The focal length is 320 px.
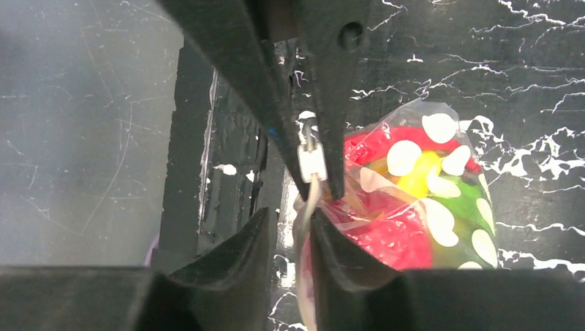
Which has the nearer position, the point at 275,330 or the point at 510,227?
the point at 510,227

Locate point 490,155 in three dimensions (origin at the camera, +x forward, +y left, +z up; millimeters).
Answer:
(322, -203, 10)

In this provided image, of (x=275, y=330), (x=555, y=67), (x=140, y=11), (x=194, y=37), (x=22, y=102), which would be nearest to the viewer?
(x=194, y=37)

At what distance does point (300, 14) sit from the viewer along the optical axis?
87 mm

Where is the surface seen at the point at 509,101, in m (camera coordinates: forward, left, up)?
(0.320, -0.220, 0.065)

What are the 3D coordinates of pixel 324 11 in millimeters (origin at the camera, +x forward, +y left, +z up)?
(87, -9, 42)

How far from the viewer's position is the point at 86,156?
0.435 m

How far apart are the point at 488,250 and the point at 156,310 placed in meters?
0.236

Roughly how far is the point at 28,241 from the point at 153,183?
226mm

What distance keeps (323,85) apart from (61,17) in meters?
0.517

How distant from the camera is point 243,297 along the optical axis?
7.6 centimetres

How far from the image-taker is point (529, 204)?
31.3cm

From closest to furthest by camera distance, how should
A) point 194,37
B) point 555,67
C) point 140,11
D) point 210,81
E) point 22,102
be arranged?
point 194,37 < point 555,67 < point 210,81 < point 140,11 < point 22,102

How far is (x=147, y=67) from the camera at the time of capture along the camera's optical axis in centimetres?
41.6

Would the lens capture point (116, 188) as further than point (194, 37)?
Yes

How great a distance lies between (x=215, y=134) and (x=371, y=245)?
0.937 ft

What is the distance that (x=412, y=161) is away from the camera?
0.218 metres

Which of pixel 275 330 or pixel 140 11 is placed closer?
pixel 275 330

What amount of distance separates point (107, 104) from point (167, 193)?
0.151m

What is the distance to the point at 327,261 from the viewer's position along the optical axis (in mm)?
85

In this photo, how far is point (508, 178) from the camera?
31.8cm

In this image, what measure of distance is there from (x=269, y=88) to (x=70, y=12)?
19.55 inches

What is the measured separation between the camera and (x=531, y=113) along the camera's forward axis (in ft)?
1.033
